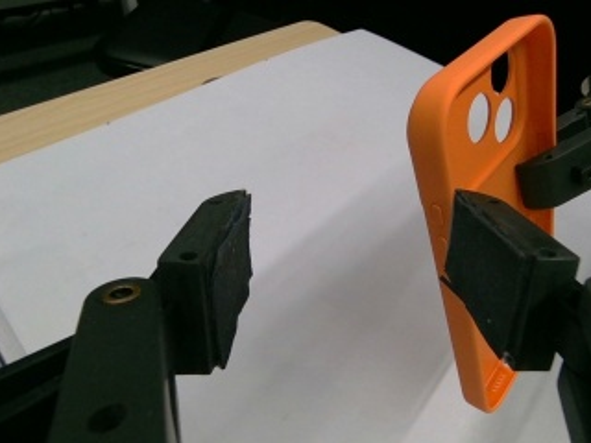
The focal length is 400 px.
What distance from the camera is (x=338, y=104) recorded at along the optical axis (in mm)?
439

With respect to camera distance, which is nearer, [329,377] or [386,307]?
[329,377]

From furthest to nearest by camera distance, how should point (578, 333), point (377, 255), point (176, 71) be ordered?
point (176, 71)
point (377, 255)
point (578, 333)

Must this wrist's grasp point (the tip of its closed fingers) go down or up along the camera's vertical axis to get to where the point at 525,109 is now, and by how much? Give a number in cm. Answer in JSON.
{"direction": "up", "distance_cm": 5.0}

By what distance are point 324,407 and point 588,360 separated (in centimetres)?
18.8

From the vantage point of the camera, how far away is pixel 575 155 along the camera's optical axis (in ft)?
0.481

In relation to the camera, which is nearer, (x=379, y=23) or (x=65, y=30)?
(x=379, y=23)

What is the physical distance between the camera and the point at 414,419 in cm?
22.6

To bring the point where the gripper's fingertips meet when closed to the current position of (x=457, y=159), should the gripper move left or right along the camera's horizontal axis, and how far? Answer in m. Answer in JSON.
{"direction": "right", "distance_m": 0.035}

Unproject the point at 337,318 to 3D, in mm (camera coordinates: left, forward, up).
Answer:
(-28, 266, -65)

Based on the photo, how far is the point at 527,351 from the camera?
73 millimetres

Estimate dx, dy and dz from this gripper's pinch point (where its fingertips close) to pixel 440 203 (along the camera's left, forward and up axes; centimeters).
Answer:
(-2.4, 0.1, 1.3)

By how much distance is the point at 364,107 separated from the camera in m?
0.441

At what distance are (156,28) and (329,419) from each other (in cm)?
101.2

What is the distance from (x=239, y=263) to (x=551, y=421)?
0.793 ft

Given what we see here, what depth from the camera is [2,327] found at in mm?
246

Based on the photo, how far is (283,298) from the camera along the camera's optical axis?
27.3 centimetres

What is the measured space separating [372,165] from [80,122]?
11.44 inches

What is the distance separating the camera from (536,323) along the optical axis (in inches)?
2.81

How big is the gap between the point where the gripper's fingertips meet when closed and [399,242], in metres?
0.213

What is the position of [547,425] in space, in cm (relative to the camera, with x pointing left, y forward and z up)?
(-15.1, 22.8, -12.2)

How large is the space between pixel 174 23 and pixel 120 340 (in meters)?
1.105

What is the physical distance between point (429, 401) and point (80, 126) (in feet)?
1.290

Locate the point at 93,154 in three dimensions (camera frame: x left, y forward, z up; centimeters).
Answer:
(17.1, 35.3, 5.7)

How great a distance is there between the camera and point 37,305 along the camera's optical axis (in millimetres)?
257

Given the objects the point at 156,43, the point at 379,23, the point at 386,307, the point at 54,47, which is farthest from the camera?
the point at 54,47

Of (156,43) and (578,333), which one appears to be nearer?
(578,333)
